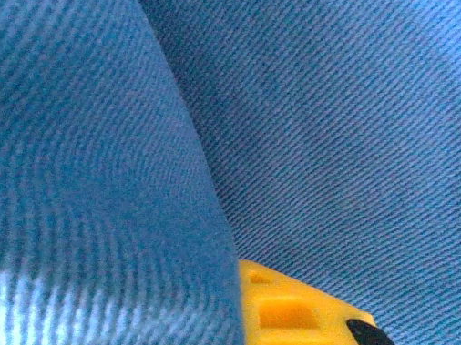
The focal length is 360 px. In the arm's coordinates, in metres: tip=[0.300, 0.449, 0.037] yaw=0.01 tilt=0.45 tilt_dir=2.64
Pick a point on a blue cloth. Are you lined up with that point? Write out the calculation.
Blue cloth: pixel (336, 51)
Going straight down, the gripper lands at: (252, 232)
Error right in the picture ~ 0.023 m
Error up in the picture ~ 0.058 m
Picture right, in the arm's axes = (cos(yaw), sin(yaw)) = (cos(0.01), sin(0.01)) = (1.000, 0.010)
Picture up, in the arm's axes = (-sin(yaw), cos(yaw)) = (-0.010, 1.000)
Move = error right * picture right + error up * picture up = 0.023 * (1.000, 0.010) + 0.058 * (-0.010, 1.000) = (0.022, 0.058) m
Goal = tip + move = (0.300, 0.449) + (0.022, 0.058) = (0.322, 0.507) m
Distance to move = sqrt(0.022**2 + 0.058**2) = 0.062 m
Lined up (within 0.02 m)? 0.062 >= 0.02, so no
